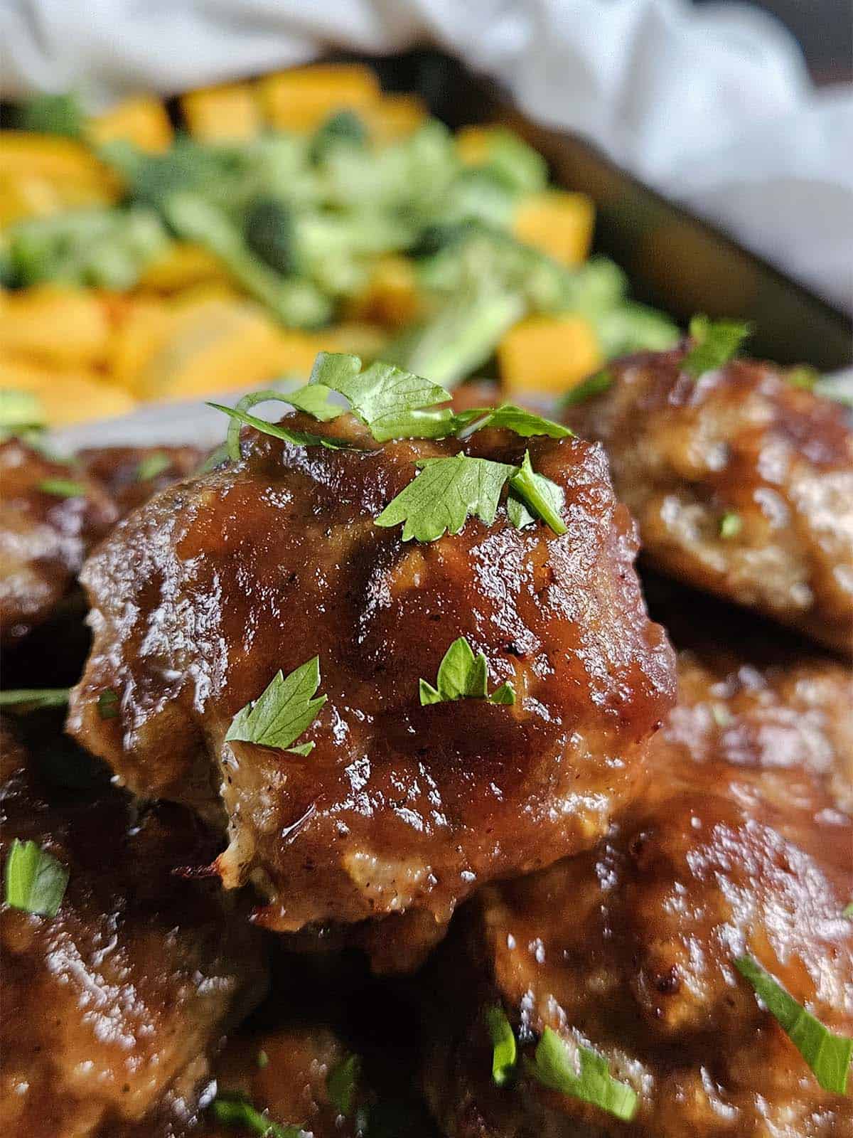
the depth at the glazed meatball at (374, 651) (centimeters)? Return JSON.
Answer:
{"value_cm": 13}
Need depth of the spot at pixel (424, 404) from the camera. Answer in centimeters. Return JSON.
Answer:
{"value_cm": 14}
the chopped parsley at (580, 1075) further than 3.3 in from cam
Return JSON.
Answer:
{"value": true}
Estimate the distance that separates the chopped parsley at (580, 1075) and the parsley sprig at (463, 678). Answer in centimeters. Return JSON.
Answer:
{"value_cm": 4}
